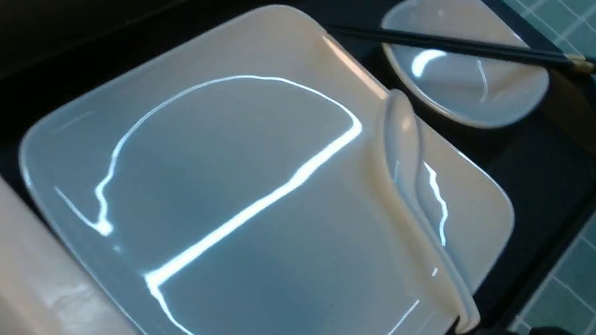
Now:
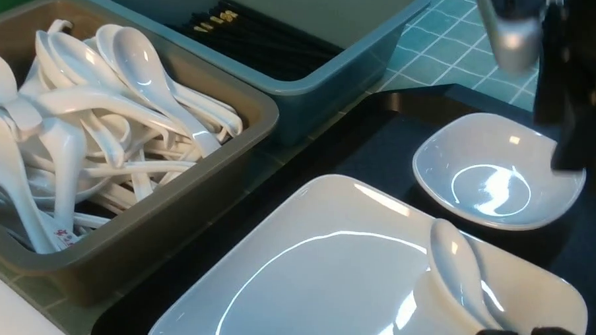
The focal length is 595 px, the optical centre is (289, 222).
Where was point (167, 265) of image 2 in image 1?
[66, 57]
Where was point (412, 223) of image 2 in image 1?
[364, 88]
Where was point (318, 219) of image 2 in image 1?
[259, 55]
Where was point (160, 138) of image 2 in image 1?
out of view
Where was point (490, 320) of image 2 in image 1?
[416, 206]
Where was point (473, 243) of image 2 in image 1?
[420, 125]
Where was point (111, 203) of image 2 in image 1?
out of view
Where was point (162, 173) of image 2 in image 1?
out of view
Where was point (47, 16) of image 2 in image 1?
out of view
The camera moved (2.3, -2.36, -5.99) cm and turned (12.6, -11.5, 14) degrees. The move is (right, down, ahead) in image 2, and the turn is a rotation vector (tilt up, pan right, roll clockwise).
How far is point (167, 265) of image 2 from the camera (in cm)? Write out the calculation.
Match in image 1: (66, 57)
Lens distortion: small
With the camera's turn undone = (66, 57) rotated by (-12.6, 11.5, -14) degrees = (183, 236)
Parallax in y = 236 - 265 = -29 px
Pixels from centre = 236 - 222 = 14 px
Depth = (focal length * move down - pixels from centre * move ahead) / parallax = (595 * (-2.36) - 14 * (-5.99)) / (-29) = (-1404.2 - (-83.86)) / (-29) = -1320.34 / (-29) = 45.5 cm
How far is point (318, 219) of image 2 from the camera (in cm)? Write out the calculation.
Match in image 1: (259, 55)
Lens distortion: small
With the camera's turn undone = (259, 55) rotated by (-12.6, 11.5, -14) degrees = (355, 186)
Parallax in x = 355 - 318 = 37 px
Pixels from centre = 355 - 289 = 66 px
Depth = (focal length * move right - pixels from centre * move ahead) / parallax = (595 * 2.3 - 66 * (-5.99)) / 37 = (1368.5 - (-395.34)) / 37 = 1763.84 / 37 = 47.7 cm
